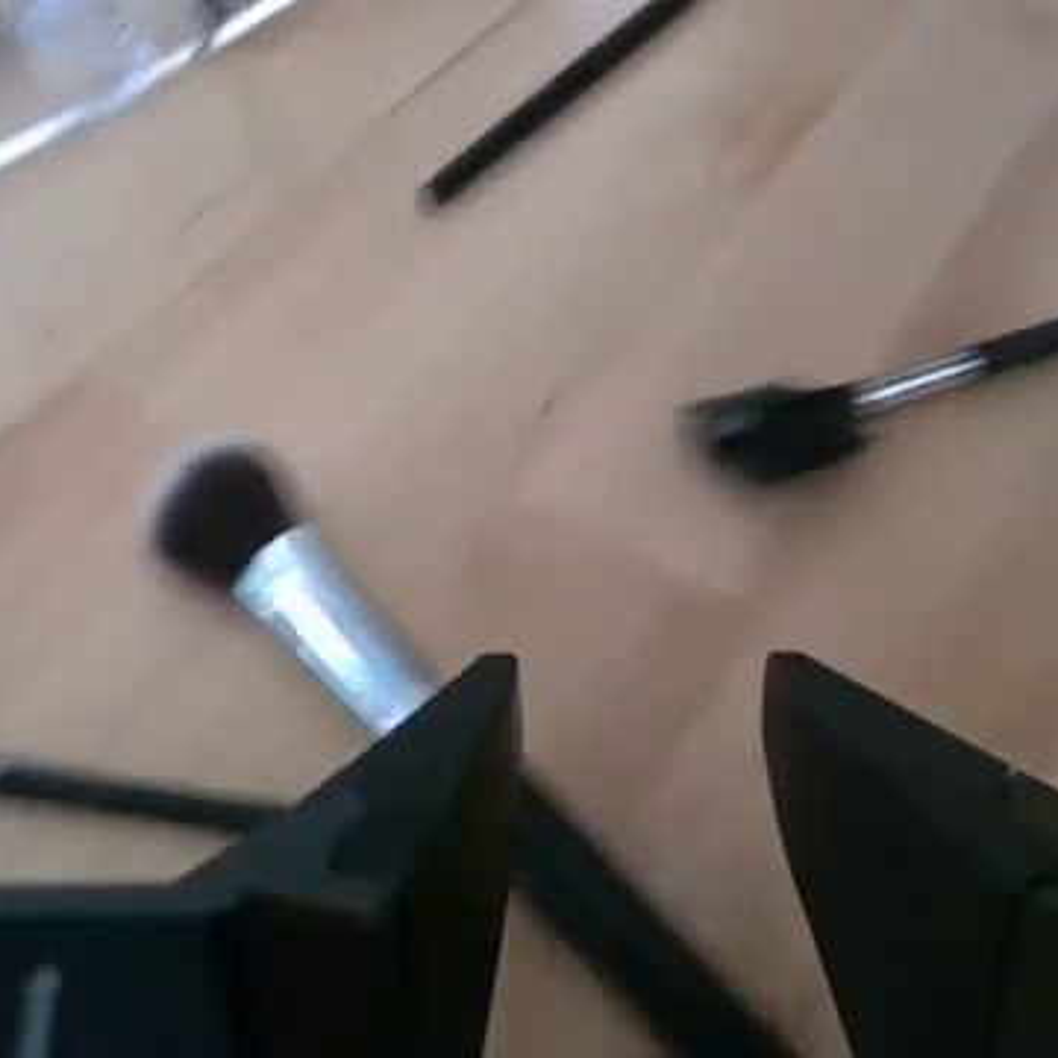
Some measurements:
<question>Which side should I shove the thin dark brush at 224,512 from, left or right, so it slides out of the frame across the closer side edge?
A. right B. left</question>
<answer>A</answer>
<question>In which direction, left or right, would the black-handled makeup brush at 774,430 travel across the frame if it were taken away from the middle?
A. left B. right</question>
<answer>B</answer>
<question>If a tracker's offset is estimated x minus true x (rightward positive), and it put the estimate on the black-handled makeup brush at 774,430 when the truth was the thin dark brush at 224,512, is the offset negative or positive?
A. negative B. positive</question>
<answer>B</answer>
